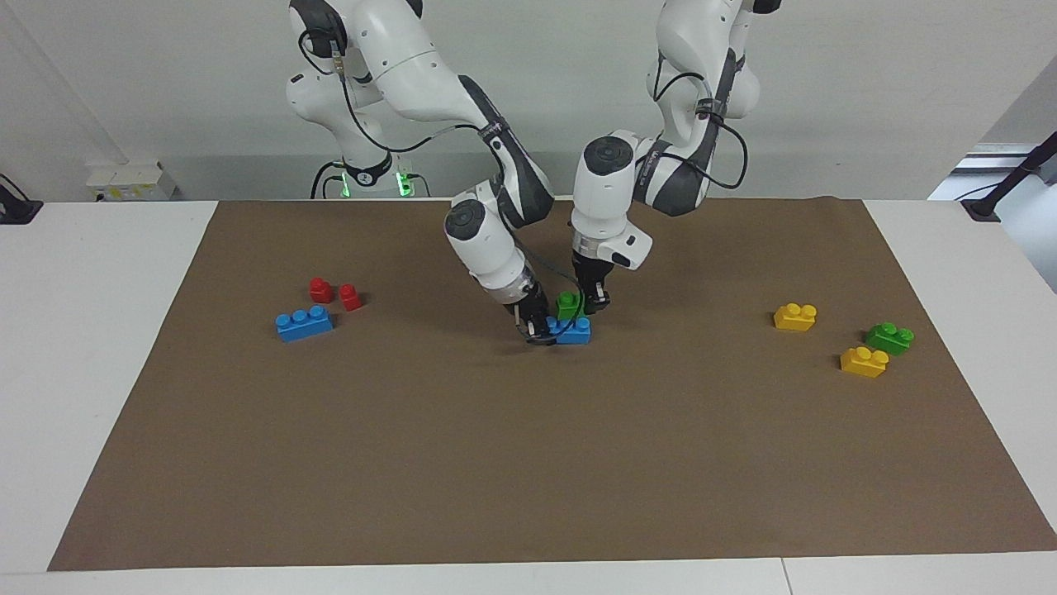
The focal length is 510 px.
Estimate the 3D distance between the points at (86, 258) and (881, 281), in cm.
174.4
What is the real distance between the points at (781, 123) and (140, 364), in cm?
203.4
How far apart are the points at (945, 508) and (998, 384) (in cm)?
31.5
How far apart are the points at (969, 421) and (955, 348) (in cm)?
16.2
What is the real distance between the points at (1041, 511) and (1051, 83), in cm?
191.0
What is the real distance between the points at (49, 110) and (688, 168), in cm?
208.3
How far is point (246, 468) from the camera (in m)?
0.86
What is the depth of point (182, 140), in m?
1.79
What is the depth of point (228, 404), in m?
0.92
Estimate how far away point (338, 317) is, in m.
1.03
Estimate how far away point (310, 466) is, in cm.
85.9
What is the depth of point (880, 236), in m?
1.19
